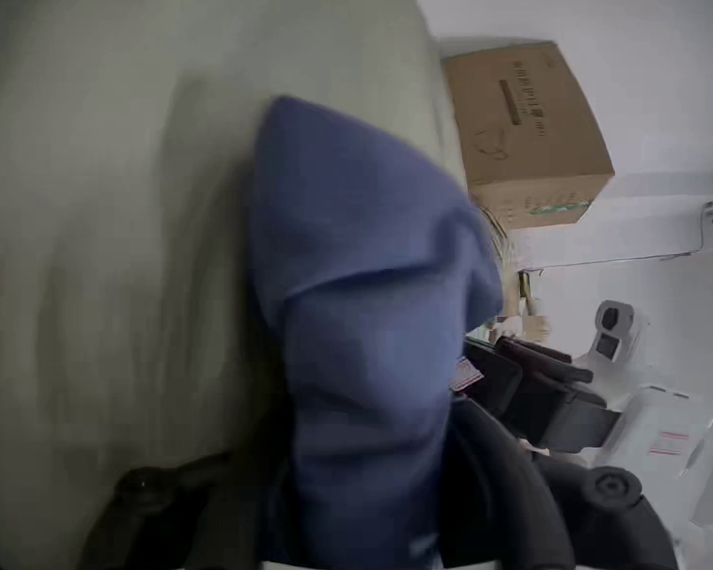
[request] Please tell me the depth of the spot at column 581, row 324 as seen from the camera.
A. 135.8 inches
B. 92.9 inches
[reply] B
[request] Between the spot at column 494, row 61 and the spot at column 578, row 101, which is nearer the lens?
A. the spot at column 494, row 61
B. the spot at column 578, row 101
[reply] B
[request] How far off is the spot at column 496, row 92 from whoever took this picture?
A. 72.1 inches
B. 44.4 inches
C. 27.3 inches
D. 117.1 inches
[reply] C
